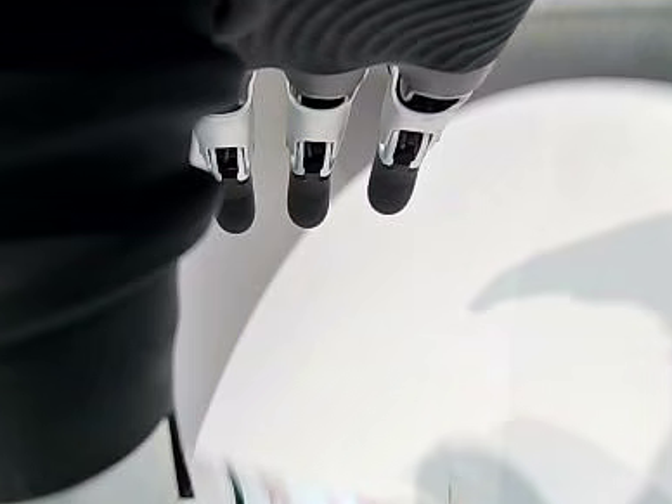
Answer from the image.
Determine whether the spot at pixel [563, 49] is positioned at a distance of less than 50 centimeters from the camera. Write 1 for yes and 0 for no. 1
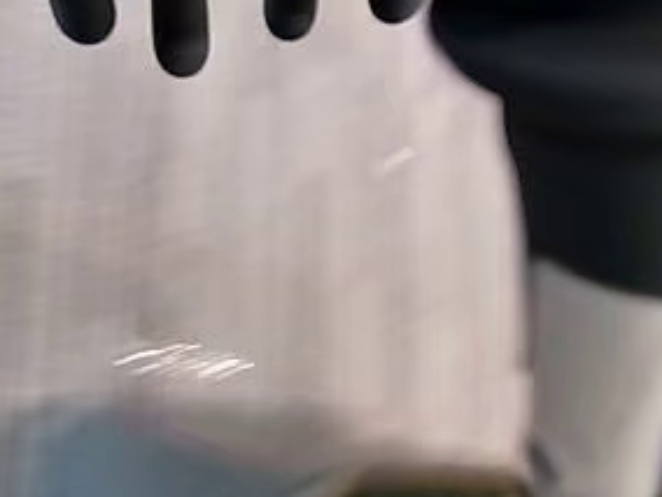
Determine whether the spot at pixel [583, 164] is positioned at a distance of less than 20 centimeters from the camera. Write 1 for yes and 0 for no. 1
